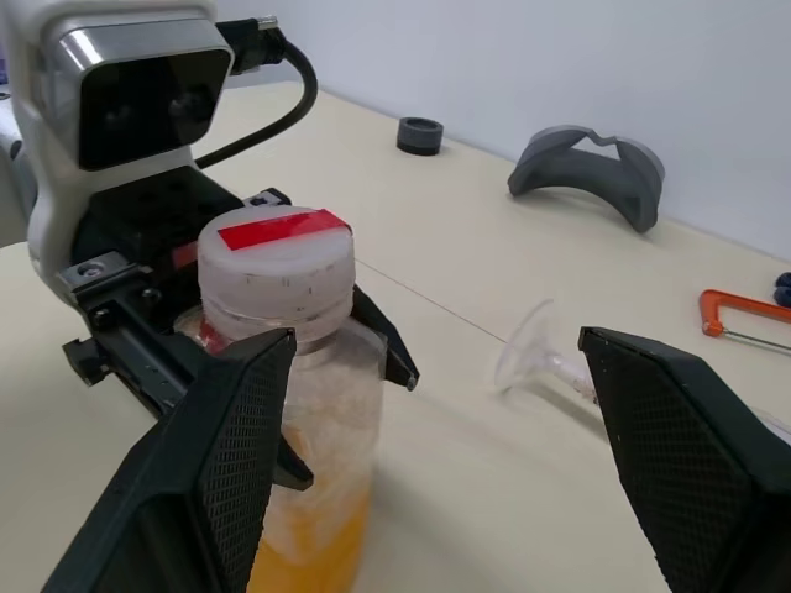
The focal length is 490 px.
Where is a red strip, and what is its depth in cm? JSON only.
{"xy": [305, 222], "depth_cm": 13.1}
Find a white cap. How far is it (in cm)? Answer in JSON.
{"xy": [292, 281], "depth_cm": 11.4}
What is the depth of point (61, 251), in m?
0.15
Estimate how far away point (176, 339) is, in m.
0.13
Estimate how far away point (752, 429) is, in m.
0.06
